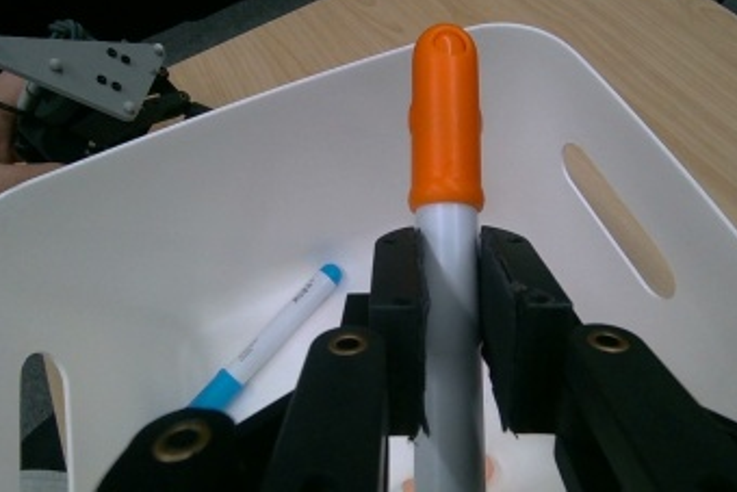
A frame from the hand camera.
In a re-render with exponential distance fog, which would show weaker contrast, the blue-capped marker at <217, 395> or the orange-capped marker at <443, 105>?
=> the blue-capped marker
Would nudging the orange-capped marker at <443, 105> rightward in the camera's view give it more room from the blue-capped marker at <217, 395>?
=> yes
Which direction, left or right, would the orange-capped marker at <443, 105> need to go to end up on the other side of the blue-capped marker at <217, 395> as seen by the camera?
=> left
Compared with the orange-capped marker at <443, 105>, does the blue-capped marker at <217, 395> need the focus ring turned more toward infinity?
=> yes
